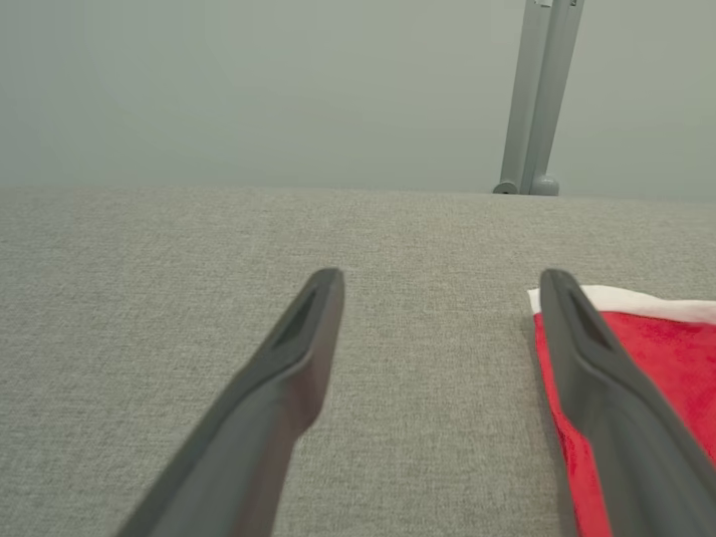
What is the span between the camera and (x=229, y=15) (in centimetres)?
58.3

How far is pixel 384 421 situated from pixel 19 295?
0.663ft

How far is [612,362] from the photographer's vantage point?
75 millimetres

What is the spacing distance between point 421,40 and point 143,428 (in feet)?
1.73

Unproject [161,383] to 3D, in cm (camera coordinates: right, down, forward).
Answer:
(-8.0, 4.7, 21.7)

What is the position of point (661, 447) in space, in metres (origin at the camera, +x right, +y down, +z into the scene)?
(0.041, 0.024, 0.062)

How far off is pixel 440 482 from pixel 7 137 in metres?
0.76

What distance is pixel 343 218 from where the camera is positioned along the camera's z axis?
335 mm

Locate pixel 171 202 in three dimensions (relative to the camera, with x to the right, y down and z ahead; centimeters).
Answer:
(-12.7, -4.7, 36.0)

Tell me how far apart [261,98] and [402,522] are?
1.889 feet

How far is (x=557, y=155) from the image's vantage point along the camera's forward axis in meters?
0.65

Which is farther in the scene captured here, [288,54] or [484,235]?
[288,54]

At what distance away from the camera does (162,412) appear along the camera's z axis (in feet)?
0.68

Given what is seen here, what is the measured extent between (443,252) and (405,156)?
15.69 inches

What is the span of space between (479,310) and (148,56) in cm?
56.2

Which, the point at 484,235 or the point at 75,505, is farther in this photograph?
the point at 484,235

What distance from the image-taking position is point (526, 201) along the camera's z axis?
14.47 inches

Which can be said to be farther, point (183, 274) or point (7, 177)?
point (7, 177)

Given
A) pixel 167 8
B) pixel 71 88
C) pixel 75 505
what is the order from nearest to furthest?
pixel 75 505
pixel 167 8
pixel 71 88

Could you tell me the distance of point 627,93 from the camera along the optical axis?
1.943ft

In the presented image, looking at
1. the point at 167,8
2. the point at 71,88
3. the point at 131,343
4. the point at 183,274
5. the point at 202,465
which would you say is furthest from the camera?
the point at 71,88

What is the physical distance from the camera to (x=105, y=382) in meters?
0.22

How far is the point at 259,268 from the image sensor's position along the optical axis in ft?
0.93
